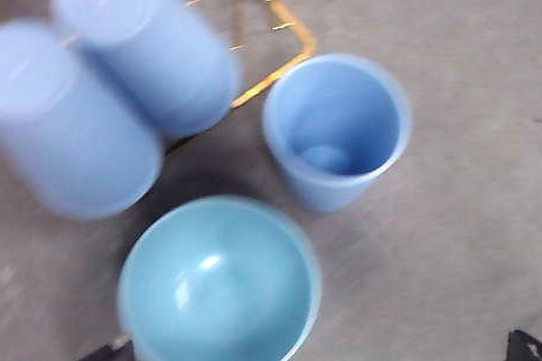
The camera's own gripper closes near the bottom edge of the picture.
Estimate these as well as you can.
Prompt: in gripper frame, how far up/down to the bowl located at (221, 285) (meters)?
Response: Go 0.10 m down.

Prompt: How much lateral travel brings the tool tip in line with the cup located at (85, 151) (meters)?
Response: 0.13 m left.

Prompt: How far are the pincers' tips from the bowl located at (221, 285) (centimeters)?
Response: Roughly 26 cm.

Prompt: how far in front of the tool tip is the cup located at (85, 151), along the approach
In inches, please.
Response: Roughly 7 in ahead of the tips.

